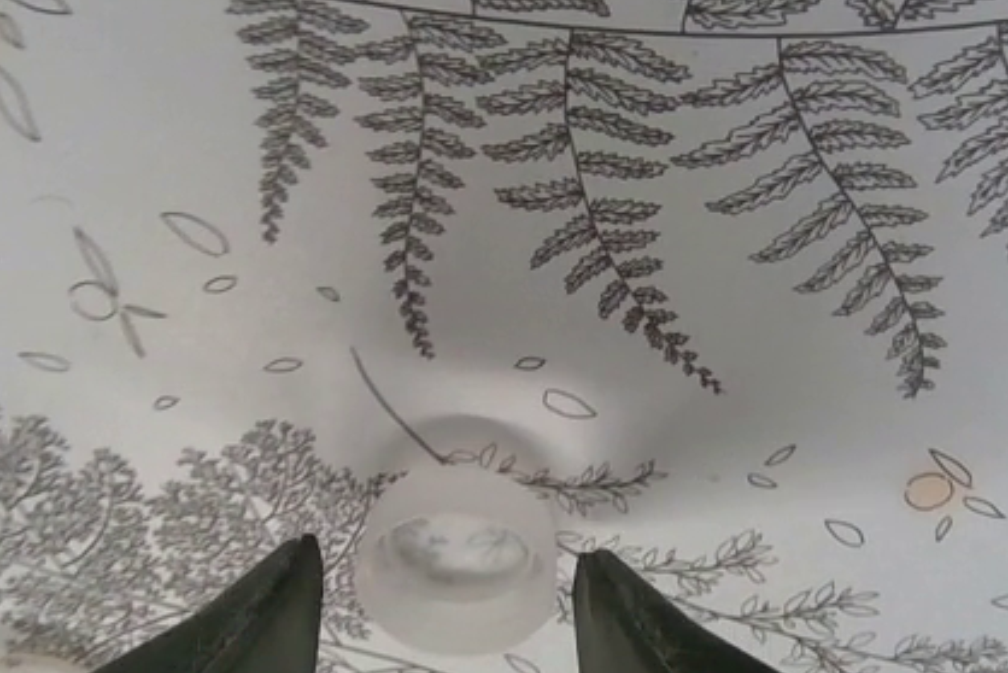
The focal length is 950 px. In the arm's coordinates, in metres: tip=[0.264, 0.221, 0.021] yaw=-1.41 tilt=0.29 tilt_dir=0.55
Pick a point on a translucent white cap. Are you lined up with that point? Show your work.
Translucent white cap: at (459, 541)
Where the gripper would land: (452, 519)
Error right in the image: about 0.001 m
Error up in the image: about -0.005 m
Image right, in the arm's axes = (cos(yaw), sin(yaw)) = (cos(-1.41), sin(-1.41)) = (0.160, -0.987)
Image up, in the arm's axes = (-sin(yaw), cos(yaw)) = (0.987, 0.160)
Move = error right * image right + error up * image up = 0.001 * (0.160, -0.987) + (-0.005) * (0.987, 0.160) = (-0.005, -0.002) m
Target = tip + move = (0.264, 0.221) + (-0.005, -0.002) = (0.259, 0.219) m
Distance to move = sqrt((-0.005)^2 + (-0.002)^2) = 0.005 m
Lined up (within 0.02 m)? 0.005 < 0.02, so yes
